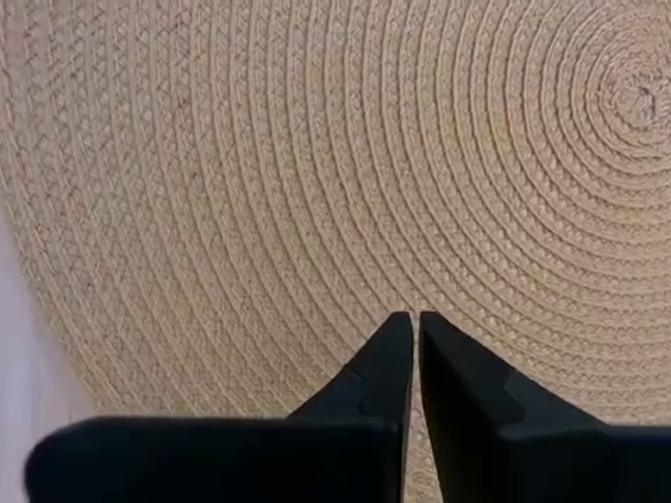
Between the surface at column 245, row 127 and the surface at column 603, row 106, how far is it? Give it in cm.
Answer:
11.2
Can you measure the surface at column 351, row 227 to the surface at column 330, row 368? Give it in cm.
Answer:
4.2
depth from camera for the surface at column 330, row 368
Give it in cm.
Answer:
13.4
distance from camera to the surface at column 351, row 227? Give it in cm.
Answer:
13.5
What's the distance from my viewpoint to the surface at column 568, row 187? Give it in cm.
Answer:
13.9
